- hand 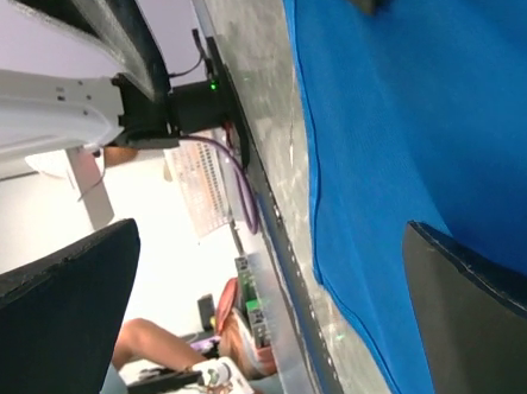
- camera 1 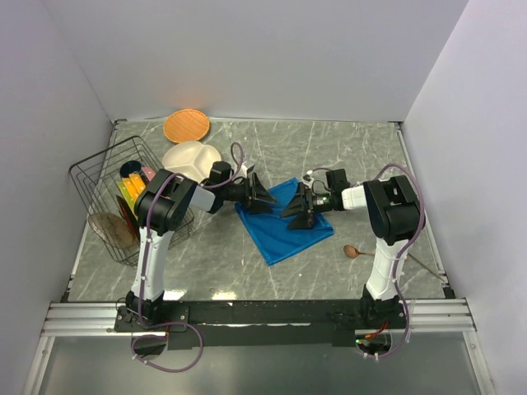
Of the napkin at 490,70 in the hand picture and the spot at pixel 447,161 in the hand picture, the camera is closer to the napkin at 490,70 in the hand picture.
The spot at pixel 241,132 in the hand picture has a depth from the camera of 51.5 centimetres.
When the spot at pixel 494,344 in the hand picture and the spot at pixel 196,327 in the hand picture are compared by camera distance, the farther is the spot at pixel 196,327 in the hand picture.
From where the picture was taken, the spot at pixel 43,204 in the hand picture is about 303.1 centimetres away.
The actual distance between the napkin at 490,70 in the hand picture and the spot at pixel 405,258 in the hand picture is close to 7.1 centimetres.
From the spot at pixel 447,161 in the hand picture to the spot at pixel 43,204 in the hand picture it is 325.0 centimetres.
